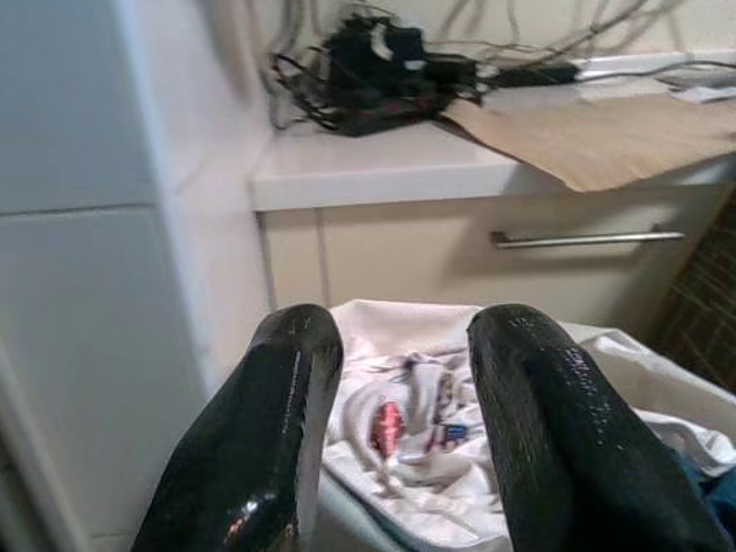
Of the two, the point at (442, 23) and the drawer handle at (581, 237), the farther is the point at (442, 23).
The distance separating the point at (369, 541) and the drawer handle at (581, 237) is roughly forty-four centimetres.
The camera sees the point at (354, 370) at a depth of forty-six centimetres.
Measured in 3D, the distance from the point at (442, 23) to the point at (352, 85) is twenty-four centimetres.
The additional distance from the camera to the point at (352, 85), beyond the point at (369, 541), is fifty-seven centimetres.
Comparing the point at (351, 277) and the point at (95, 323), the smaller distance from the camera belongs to the point at (95, 323).
